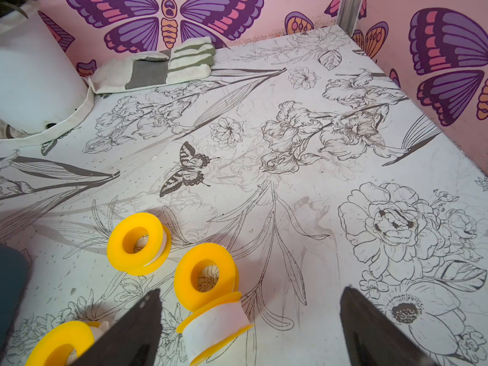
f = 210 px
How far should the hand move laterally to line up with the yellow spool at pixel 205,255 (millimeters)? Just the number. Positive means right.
-47
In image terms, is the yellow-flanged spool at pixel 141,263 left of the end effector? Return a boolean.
True
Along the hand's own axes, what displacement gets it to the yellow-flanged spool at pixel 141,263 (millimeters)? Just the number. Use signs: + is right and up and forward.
[-110, -71, 89]
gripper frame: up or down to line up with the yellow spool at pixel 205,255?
down
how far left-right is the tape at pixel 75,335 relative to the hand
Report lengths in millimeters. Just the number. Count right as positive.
-153
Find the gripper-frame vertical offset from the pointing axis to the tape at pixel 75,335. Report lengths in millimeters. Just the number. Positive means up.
-103
